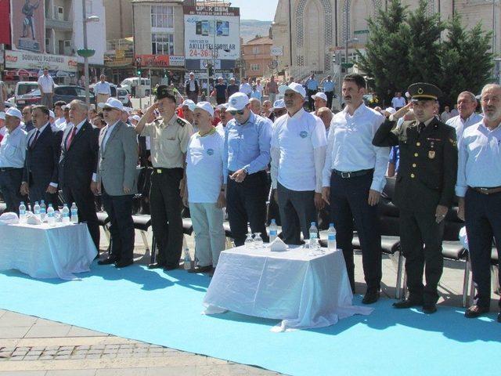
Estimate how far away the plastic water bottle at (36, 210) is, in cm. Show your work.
Endpoints: (37, 201), (38, 217)
Physical span: about 19.3 cm
Span in the image = sqrt((38 - 37)^2 + (217 - 201)^2) = 16 px
Focal length: about 700 px
Distance from the camera = focal length * physical span / span in the image = 700 * 19.3 / 16 = 844.4 cm
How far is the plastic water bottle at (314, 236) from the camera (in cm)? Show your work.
Endpoints: (314, 221), (314, 248)
Physical span: about 23.4 cm
Span in the image = 248 - 221 = 27 px
Distance from the camera = focal length * physical span / span in the image = 700 * 23.4 / 27 = 606.7 cm
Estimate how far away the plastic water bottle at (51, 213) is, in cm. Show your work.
Endpoints: (50, 204), (51, 225)
Physical span: about 24.9 cm
Span in the image = sqrt((51 - 50)^2 + (225 - 204)^2) = 21 px
Distance from the camera = focal length * physical span / span in the image = 700 * 24.9 / 21 = 830.0 cm
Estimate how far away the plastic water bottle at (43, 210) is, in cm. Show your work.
Endpoints: (43, 199), (43, 221)
Physical span: about 26.3 cm
Span in the image = 221 - 199 = 22 px
Distance from the camera = focal length * physical span / span in the image = 700 * 26.3 / 22 = 836.8 cm
